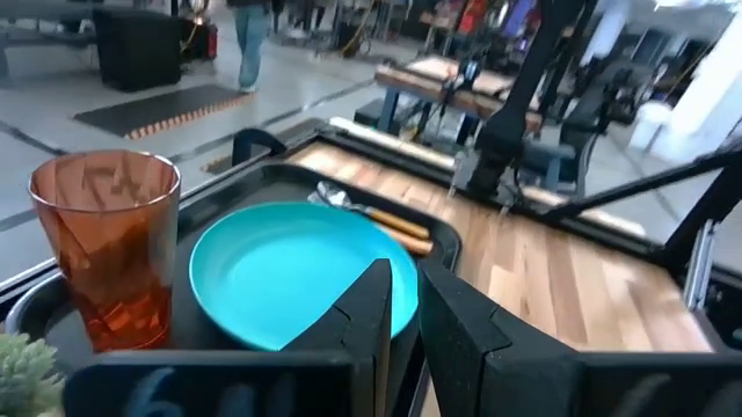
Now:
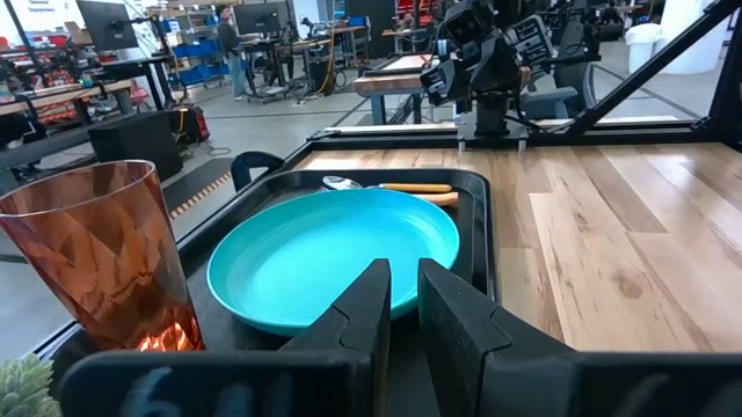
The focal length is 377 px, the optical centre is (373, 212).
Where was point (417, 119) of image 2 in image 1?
[423, 122]
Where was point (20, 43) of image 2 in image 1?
out of view
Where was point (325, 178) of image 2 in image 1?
[320, 184]
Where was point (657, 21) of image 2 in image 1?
[672, 105]
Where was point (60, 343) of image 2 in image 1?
[35, 287]
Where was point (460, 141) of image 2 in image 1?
[452, 187]
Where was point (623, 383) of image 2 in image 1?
on the gripper
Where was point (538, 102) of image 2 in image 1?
[536, 152]
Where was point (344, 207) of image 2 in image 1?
[330, 227]
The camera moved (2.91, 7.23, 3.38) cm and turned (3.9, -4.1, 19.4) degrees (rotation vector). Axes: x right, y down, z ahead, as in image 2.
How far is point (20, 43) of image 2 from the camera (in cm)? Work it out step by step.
Same point in image 1: out of view, so can't triangulate
Estimated depth ~ 306.8 cm
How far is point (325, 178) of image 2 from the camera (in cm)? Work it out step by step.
Same point in image 1: (320, 184)
Lens distortion: small
Without the rotation = (320, 184) rotated by (-3.9, 4.1, -19.4) degrees = (345, 224)
Shift in y = 224 - 178 = 46 px
Pixels from centre = 224 - 212 = 12 px
Depth = (focal length * move down - pixels from centre * move ahead) / shift = (377 * 7.23 - 12 * 3.38) / 46 = (2725.71 - 40.56) / 46 = 2685.15 / 46 = 58.4 cm
